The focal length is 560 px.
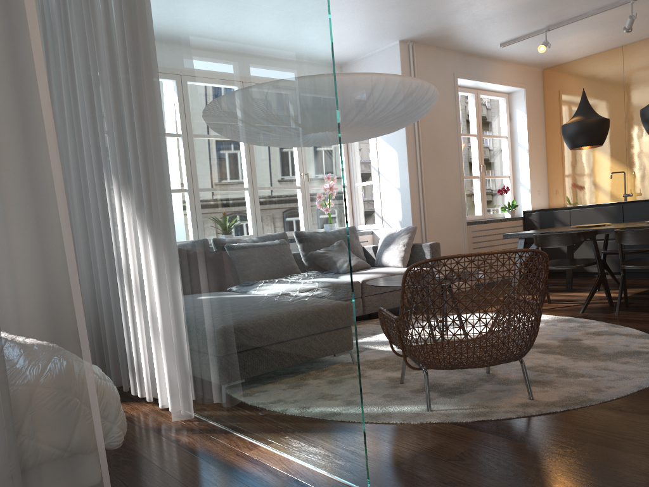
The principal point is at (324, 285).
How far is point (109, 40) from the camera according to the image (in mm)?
2773

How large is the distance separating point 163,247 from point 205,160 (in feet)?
1.44

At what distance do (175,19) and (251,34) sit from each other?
0.63m

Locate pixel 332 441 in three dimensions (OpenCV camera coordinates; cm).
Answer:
(3, 54, 195)

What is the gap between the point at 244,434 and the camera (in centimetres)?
244

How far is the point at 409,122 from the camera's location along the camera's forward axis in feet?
11.5

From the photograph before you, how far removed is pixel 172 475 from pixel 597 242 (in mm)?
6129

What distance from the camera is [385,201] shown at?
640cm

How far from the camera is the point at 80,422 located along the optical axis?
1277 millimetres

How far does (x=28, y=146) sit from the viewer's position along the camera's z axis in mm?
1191

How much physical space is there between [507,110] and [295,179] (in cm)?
656

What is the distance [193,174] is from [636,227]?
11.8ft

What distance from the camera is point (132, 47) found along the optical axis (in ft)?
8.44

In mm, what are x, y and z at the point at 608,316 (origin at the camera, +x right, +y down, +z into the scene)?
(2224, 243, 4384)

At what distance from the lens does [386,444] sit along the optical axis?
7.30ft

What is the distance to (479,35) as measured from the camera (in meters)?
6.02

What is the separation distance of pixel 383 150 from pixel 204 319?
4.26 meters

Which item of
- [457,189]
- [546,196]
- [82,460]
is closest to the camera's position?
[82,460]

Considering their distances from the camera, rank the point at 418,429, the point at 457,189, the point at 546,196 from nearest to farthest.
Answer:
the point at 418,429, the point at 457,189, the point at 546,196

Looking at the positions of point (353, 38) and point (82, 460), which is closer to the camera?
point (82, 460)

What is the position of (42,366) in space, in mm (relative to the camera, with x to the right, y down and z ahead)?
(-603, 172, 1198)

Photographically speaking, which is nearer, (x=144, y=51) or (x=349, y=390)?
(x=349, y=390)

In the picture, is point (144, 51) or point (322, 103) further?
point (144, 51)
